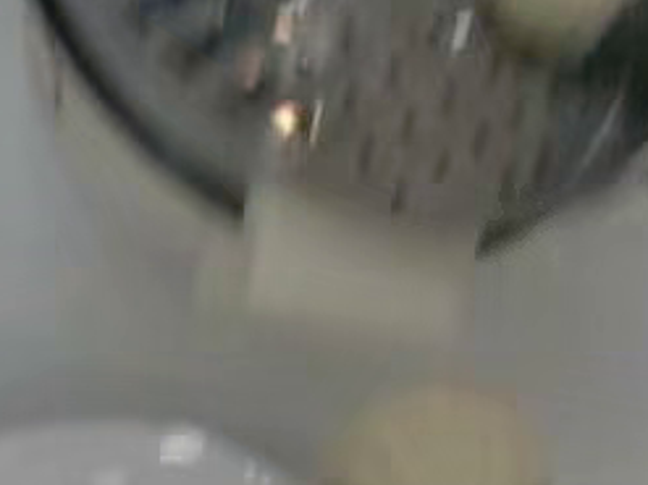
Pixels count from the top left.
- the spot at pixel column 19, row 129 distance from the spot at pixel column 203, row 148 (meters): 0.171
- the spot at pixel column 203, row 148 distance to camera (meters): 0.333
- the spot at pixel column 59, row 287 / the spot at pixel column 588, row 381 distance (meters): 0.322
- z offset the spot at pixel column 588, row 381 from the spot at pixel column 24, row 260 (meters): 0.087
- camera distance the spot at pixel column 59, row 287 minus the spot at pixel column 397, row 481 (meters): 0.232
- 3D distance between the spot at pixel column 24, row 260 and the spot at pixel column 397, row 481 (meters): 0.290
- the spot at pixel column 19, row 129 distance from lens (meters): 0.463
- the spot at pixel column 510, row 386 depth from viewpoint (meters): 0.519
